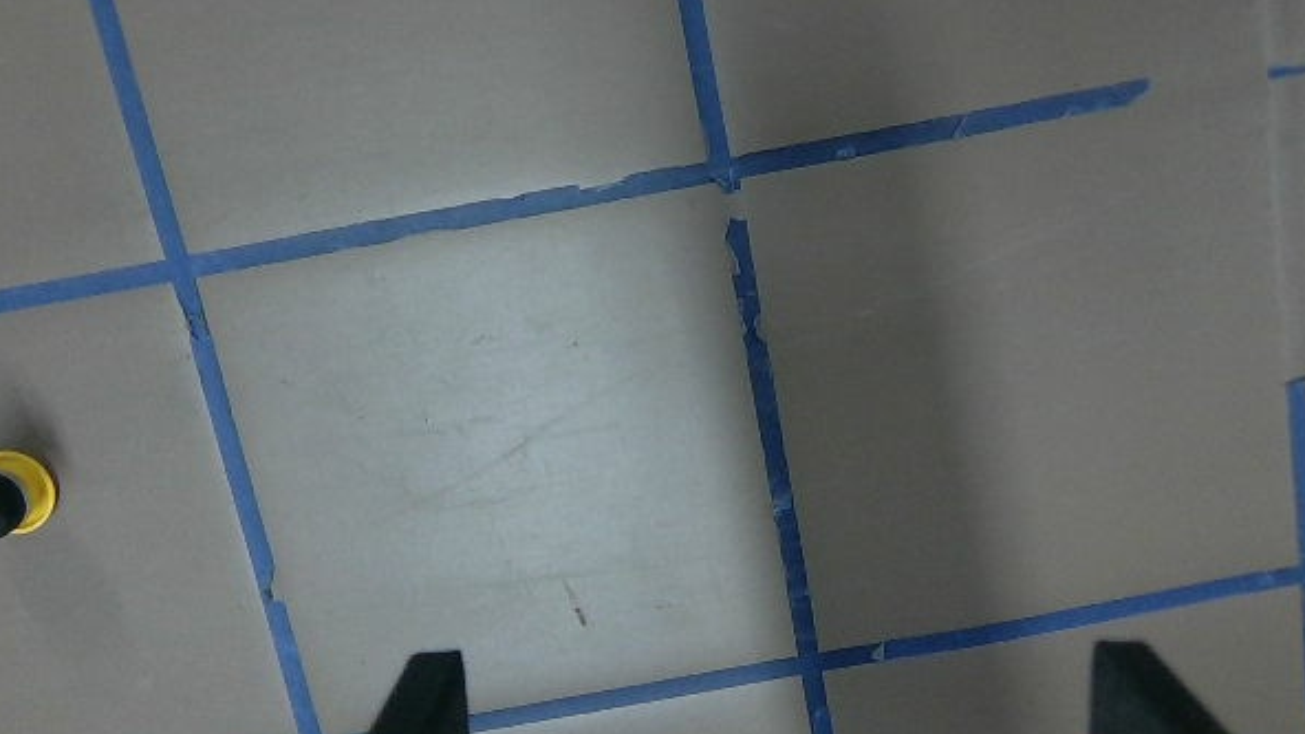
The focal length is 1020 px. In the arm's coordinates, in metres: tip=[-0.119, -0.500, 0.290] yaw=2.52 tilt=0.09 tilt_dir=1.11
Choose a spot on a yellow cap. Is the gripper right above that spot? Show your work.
Yellow cap: pixel (40, 492)
Spot straight below the gripper: (709, 296)
Offset right in the picture ~ -0.302 m
Offset up in the picture ~ -0.083 m
Picture right, in the arm's axes = (cos(yaw), sin(yaw)) = (cos(2.52), sin(2.52)) = (-0.813, 0.582)
Picture up, in the arm's axes = (-sin(yaw), cos(yaw)) = (-0.582, -0.813)
Move = offset right * picture right + offset up * picture up = -0.302 * (-0.813, 0.582) + (-0.083) * (-0.582, -0.813) = (0.294, -0.108) m
New position = tip + move = (-0.119, -0.500) + (0.294, -0.108) = (0.175, -0.608) m
Distance to move = sqrt(0.294**2 + (-0.108)**2) = 0.313 m
Lined up (within 0.02 m)? 0.313 >= 0.02, so no
